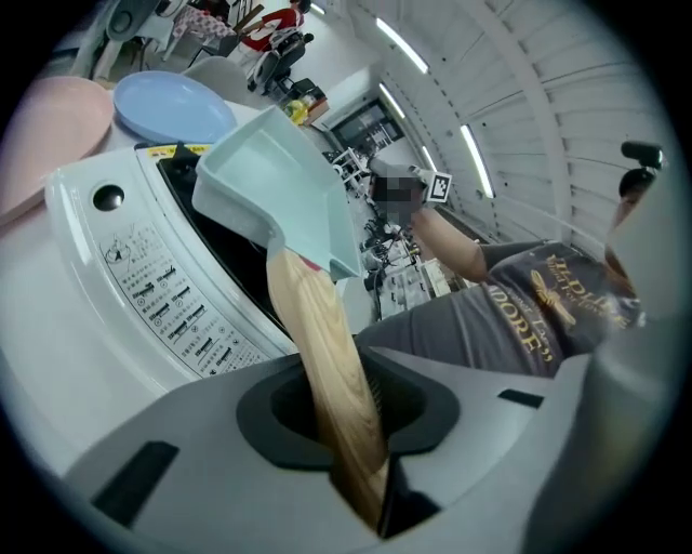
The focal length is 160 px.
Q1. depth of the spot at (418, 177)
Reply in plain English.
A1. 285 mm from the camera.

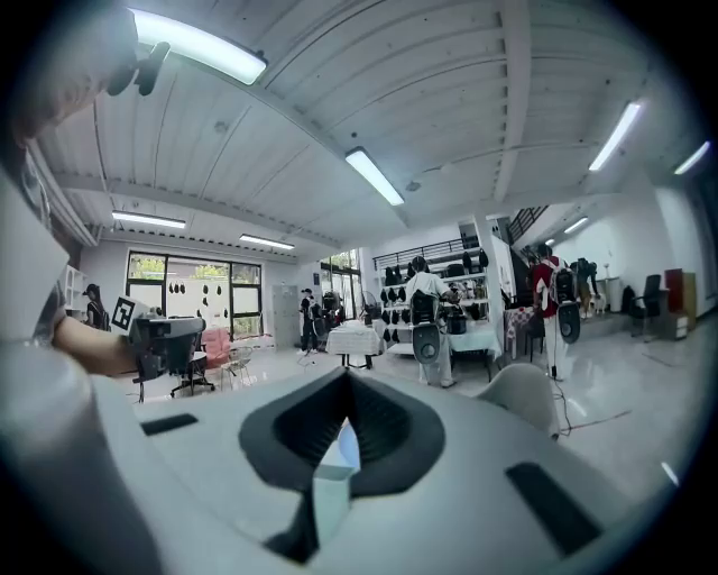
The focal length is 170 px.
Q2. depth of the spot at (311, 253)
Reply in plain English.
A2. 5299 mm from the camera.

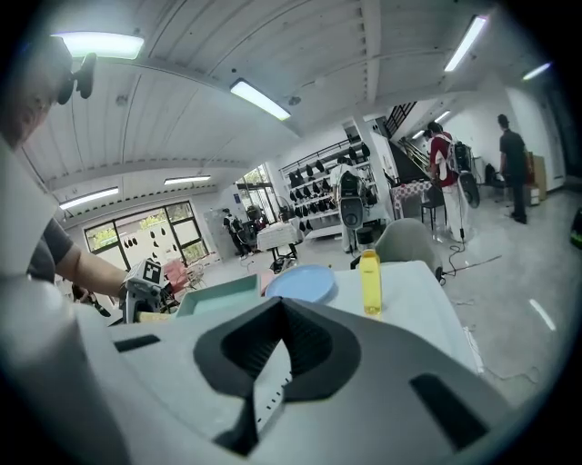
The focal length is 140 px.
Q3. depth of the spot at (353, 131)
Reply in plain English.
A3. 6889 mm from the camera.

